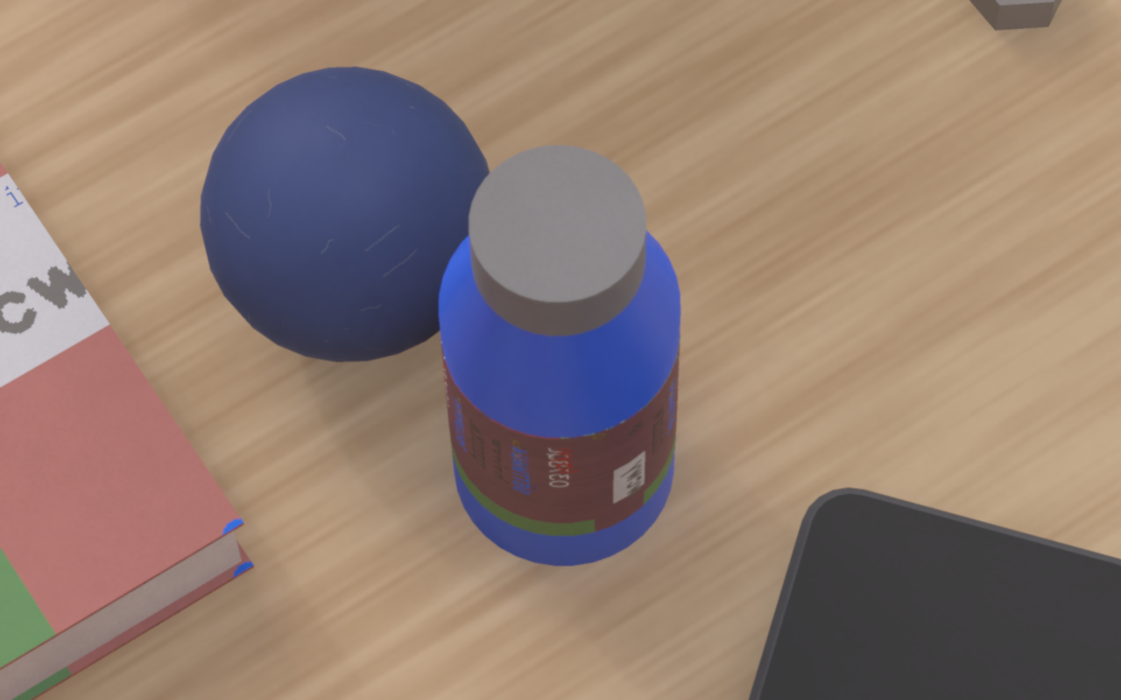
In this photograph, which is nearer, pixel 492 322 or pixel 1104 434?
pixel 492 322

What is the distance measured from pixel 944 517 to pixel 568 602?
0.073m

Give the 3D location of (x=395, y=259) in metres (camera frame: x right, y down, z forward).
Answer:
(-0.031, -0.017, 0.653)

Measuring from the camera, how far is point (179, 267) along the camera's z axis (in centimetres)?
70.5

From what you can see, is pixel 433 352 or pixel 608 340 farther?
pixel 433 352

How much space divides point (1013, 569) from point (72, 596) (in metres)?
0.176

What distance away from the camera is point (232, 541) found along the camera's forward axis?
666 millimetres

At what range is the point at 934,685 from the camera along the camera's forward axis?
2.152 ft

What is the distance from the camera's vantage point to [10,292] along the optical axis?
26.71 inches

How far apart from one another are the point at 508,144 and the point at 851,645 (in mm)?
130

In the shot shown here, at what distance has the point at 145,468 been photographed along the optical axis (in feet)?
2.172

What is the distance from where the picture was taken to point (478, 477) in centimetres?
65.4

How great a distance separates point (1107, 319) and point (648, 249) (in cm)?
12.6

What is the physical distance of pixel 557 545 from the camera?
66.7 centimetres

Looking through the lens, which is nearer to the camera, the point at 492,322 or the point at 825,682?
the point at 492,322

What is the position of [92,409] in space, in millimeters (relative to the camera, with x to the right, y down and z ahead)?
(-88, 11, 667)

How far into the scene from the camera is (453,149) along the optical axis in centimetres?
66.2
